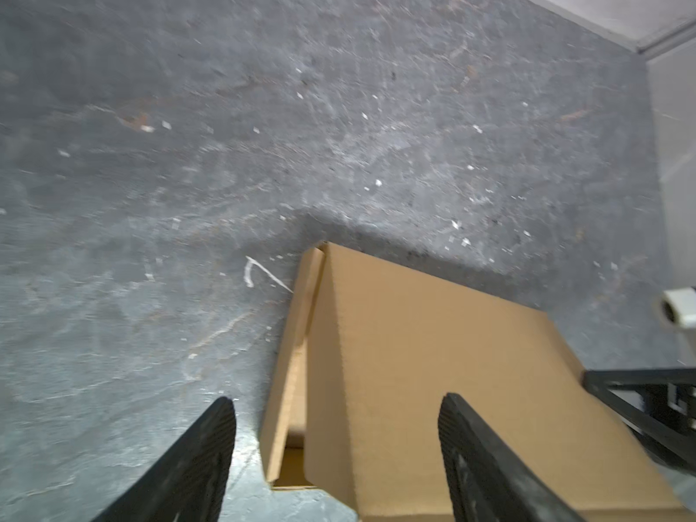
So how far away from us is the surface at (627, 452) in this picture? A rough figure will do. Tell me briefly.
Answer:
Estimated at 23 cm.
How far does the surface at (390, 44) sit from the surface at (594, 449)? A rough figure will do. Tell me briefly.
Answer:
It comes to 39 cm.
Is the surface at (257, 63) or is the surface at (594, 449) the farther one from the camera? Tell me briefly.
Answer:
The more distant is the surface at (257, 63).
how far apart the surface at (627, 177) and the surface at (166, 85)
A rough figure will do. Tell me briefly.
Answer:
Roughly 70 cm in a straight line.
